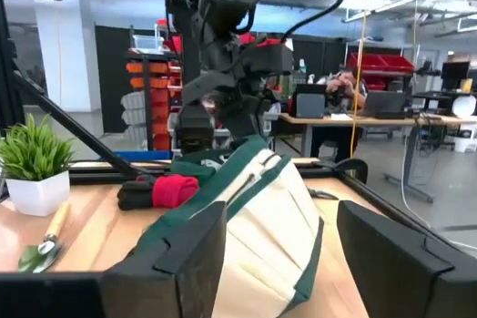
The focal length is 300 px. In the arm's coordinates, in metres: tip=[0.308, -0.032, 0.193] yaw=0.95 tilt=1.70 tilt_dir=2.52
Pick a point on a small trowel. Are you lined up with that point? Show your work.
Small trowel: at (39, 256)
Spot straight below the gripper: below the image
Gap right in the image: about -0.286 m
Gap up in the image: about 0.240 m
Image right, in the arm's axes = (cos(yaw), sin(yaw)) = (cos(0.95), sin(0.95)) = (0.582, 0.813)
Image up, in the arm's axes = (-sin(yaw), cos(yaw)) = (-0.813, 0.582)
Move = gap right * image right + gap up * image up = -0.286 * (0.582, 0.813) + 0.240 * (-0.813, 0.582) = (-0.362, -0.093) m
Goal = tip + move = (0.308, -0.032) + (-0.362, -0.093) = (-0.054, -0.125) m
Distance to move = sqrt((-0.362)^2 + (-0.093)^2) = 0.374 m
Lined up (within 0.02 m)? 0.374 >= 0.02, so no
